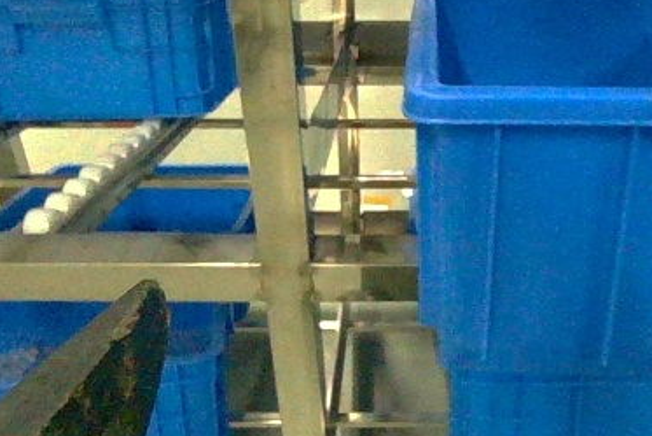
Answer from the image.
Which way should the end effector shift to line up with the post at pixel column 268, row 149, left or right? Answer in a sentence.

With respect to the fingers, the post at pixel column 268, row 149 is located on the left.

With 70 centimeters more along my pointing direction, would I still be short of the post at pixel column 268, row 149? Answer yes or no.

no

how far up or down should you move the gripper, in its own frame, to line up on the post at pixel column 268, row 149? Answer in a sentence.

The gripper's vertical error to the post at pixel column 268, row 149, expressed in its own frame, is 17.4 centimeters down.

